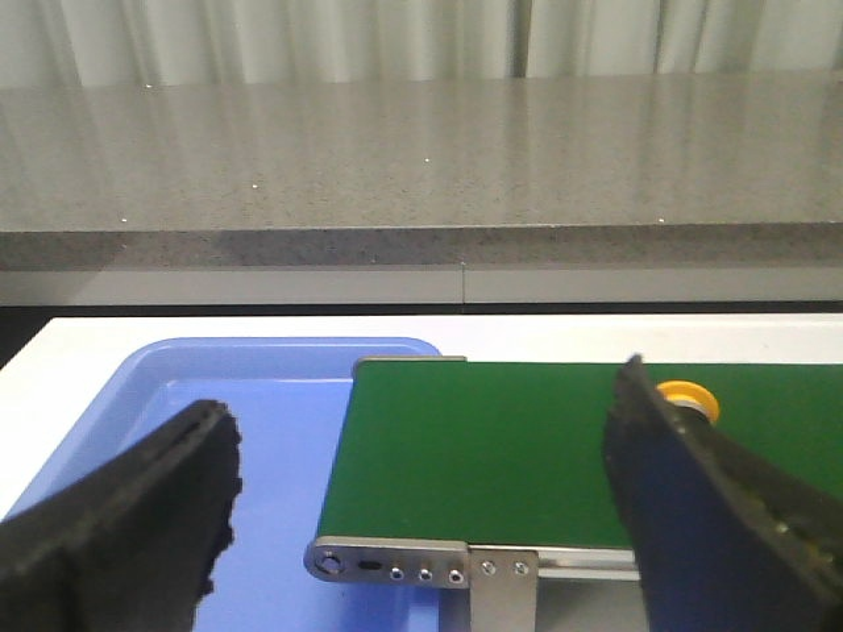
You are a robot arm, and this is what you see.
To line the gripper up with the metal bracket near (x=505, y=573) in its own frame, it must move 178mm down.
In the pointing direction, the distance still to close between the jaws and the metal bracket near (x=505, y=573) is 161mm.
I need to move sideways to line up with the blue tray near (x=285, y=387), and the move is 106mm left.
Compared with the fingertips, the metal bracket near (x=505, y=573) sits off to the side by 44mm right.
To be level with the blue tray, the gripper must still advance 372mm.
